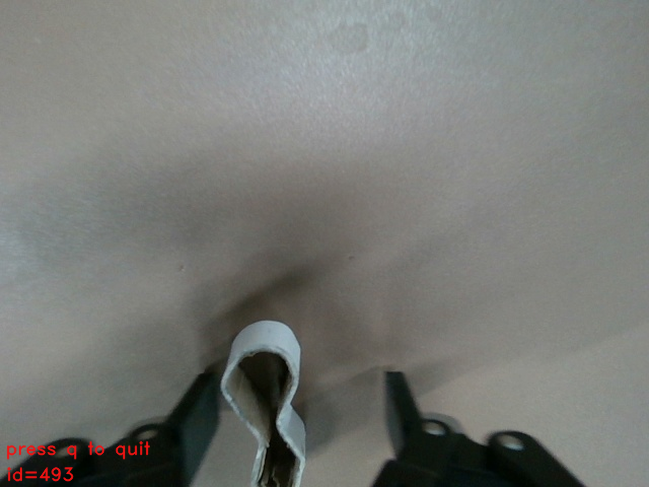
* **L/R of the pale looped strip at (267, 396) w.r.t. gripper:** Left.
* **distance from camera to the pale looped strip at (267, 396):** 15.2cm.
